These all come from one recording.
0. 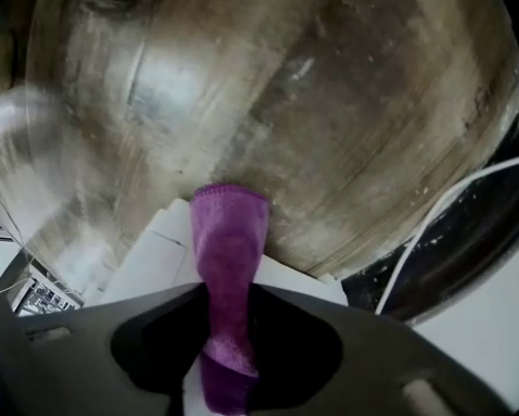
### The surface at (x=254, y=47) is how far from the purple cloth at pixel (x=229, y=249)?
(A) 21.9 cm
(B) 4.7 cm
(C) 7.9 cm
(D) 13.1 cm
(D) 13.1 cm

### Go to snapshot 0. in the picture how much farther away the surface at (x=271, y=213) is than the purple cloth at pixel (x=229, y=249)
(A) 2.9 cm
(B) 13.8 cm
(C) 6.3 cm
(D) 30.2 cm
(C) 6.3 cm

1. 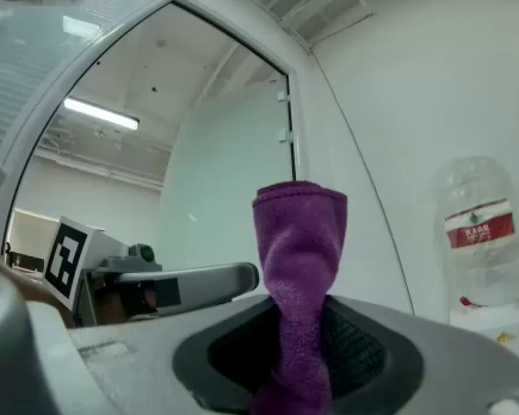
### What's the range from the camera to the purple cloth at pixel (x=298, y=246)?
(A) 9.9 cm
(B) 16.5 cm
(A) 9.9 cm

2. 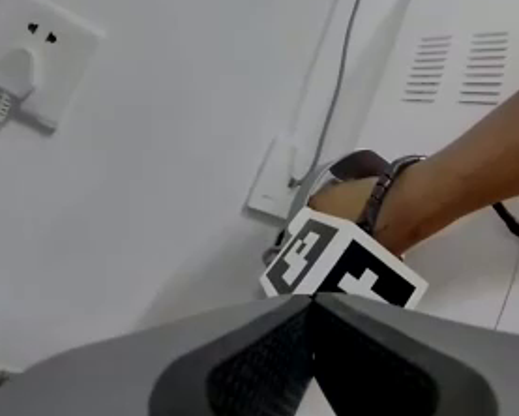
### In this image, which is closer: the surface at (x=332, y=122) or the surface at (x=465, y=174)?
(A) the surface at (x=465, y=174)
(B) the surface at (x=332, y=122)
(A) the surface at (x=465, y=174)

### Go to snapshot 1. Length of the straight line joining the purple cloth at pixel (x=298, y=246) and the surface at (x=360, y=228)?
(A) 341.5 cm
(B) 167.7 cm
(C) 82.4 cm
(C) 82.4 cm

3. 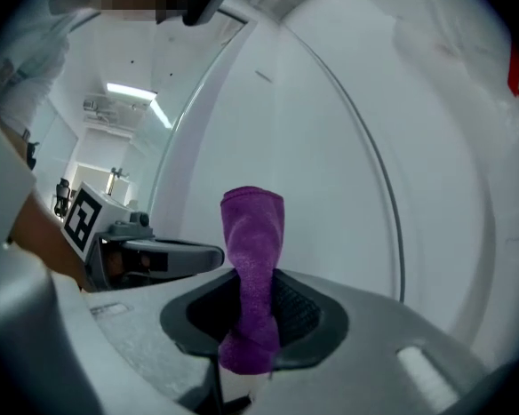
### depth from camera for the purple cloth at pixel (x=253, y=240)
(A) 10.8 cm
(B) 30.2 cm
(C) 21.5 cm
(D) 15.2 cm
(A) 10.8 cm

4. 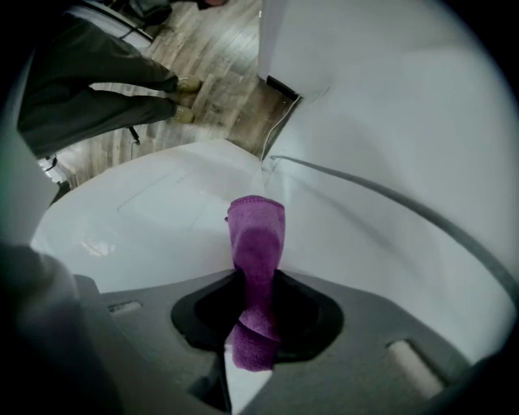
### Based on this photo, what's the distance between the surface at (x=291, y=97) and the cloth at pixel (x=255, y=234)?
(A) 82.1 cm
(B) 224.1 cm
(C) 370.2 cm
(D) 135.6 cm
(A) 82.1 cm

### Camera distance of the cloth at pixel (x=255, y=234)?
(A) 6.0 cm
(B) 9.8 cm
(B) 9.8 cm

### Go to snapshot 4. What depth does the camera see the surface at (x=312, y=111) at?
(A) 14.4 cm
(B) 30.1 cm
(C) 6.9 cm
(B) 30.1 cm

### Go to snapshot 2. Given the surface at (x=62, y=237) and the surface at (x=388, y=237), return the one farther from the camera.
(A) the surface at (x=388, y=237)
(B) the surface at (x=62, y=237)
(B) the surface at (x=62, y=237)

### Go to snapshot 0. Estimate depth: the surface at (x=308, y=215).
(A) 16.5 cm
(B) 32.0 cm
(A) 16.5 cm

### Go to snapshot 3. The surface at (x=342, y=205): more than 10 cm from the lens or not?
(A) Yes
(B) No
(A) Yes

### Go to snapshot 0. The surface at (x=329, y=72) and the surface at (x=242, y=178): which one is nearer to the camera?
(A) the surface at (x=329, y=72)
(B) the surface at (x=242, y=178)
(A) the surface at (x=329, y=72)

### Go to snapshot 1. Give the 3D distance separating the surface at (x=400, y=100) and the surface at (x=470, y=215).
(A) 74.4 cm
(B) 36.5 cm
(A) 74.4 cm

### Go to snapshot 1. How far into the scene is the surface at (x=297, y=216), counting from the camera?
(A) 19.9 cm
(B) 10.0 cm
(B) 10.0 cm

